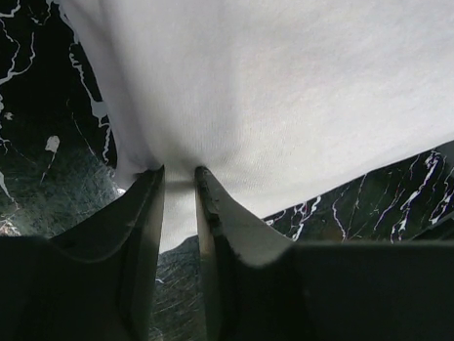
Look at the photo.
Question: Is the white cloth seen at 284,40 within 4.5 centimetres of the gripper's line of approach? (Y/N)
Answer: N

